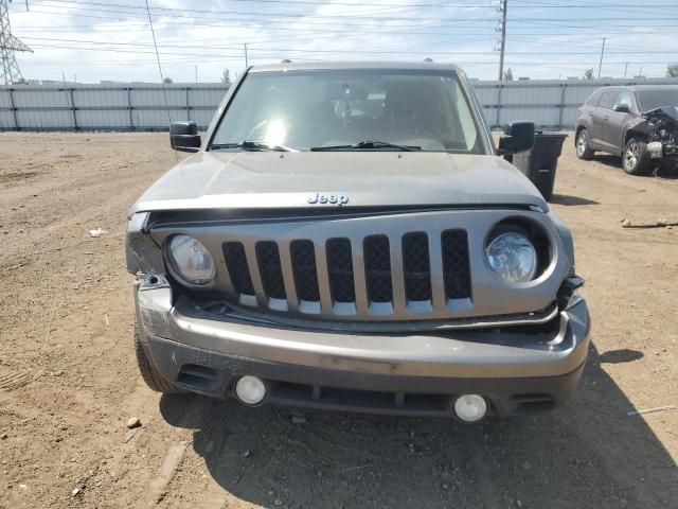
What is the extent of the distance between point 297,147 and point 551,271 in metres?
1.73

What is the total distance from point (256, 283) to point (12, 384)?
1992 millimetres

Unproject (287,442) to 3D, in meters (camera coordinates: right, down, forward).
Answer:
(-0.27, 0.97, 2.68)

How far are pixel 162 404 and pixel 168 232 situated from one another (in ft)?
4.07

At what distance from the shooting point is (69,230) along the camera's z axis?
6.76 meters

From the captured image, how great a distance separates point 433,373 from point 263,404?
0.75 metres

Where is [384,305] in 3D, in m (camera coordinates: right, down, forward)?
(0.19, 0.22, 2.18)

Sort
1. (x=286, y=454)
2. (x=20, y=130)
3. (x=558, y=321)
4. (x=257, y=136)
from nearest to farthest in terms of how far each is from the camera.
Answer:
(x=558, y=321) → (x=286, y=454) → (x=257, y=136) → (x=20, y=130)

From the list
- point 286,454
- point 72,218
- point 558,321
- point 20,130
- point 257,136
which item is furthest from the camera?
point 20,130

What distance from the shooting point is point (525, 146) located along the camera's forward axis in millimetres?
3645

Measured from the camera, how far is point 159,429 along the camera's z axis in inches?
109

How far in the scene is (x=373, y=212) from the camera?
7.05 ft

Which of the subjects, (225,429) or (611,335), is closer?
(225,429)

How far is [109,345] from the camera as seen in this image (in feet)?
12.0

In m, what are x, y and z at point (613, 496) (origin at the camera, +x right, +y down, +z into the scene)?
(1.24, 1.09, 2.34)

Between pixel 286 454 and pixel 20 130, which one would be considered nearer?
pixel 286 454

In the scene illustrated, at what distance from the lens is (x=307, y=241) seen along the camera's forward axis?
2145mm

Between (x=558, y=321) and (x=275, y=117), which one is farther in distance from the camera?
(x=275, y=117)

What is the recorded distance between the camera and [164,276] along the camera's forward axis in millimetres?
2305

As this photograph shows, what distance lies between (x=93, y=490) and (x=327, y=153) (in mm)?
2091

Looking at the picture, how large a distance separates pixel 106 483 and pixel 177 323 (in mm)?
890

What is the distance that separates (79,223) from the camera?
23.5ft

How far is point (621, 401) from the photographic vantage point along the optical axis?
3.09 metres
